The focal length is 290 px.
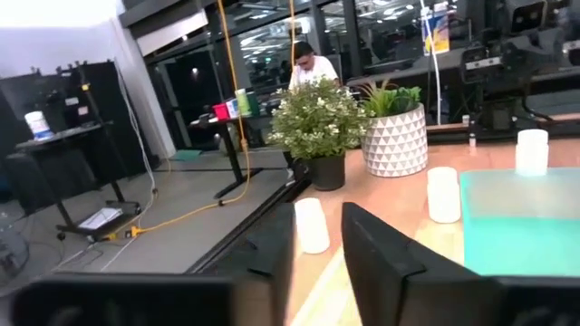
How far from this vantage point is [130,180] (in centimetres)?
455.1

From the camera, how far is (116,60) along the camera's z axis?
14.141 feet

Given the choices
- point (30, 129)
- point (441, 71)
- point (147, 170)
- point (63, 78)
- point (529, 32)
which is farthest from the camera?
point (147, 170)

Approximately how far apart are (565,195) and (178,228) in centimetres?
287.7

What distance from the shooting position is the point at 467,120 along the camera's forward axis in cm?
80.6

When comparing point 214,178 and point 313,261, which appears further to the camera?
point 214,178

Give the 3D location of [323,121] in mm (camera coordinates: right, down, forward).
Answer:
(55, -78, 515)

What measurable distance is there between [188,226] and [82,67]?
2.838 metres

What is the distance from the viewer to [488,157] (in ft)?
1.934

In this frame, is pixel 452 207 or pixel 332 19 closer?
pixel 452 207

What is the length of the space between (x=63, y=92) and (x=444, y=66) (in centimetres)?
440.0

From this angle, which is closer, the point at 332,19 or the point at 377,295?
the point at 377,295

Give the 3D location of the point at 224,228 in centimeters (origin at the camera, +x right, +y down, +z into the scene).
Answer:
(-60.2, 55.3, 258.3)

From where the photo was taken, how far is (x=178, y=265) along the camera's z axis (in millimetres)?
2182

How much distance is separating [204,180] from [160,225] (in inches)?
45.17

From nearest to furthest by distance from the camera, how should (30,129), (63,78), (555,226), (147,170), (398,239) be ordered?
(398,239)
(555,226)
(30,129)
(63,78)
(147,170)

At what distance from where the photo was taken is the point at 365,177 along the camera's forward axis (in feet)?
2.068

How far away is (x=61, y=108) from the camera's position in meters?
3.650

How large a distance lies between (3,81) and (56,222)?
170.3cm

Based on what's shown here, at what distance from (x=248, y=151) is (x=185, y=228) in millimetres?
1778

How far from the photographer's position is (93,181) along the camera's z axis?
152.08 inches

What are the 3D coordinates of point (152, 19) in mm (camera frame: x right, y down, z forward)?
(-2087, -2188, 4334)

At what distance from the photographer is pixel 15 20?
11.518ft
